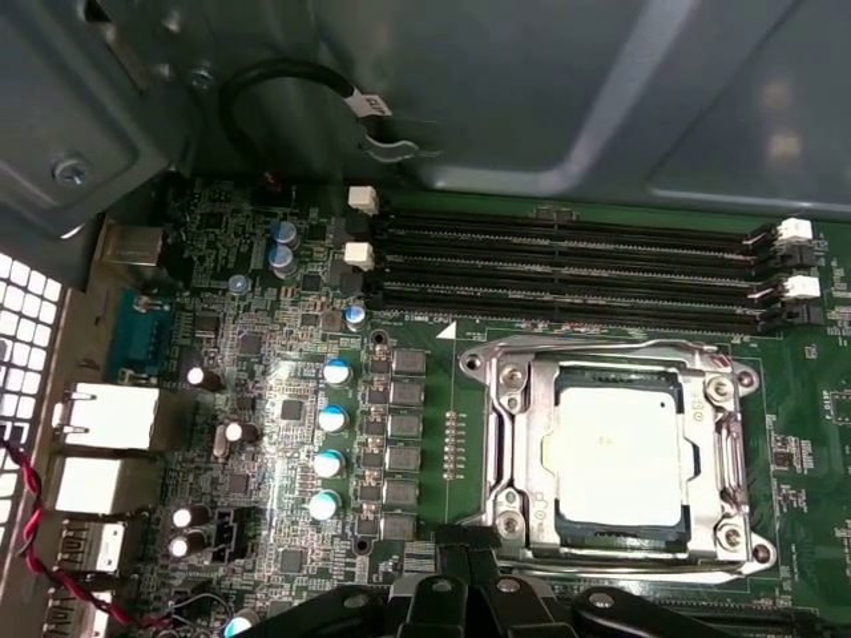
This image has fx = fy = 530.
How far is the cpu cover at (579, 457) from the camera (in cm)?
17.1
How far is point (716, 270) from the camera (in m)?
0.186
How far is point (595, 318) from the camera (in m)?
0.181
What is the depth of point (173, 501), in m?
0.164
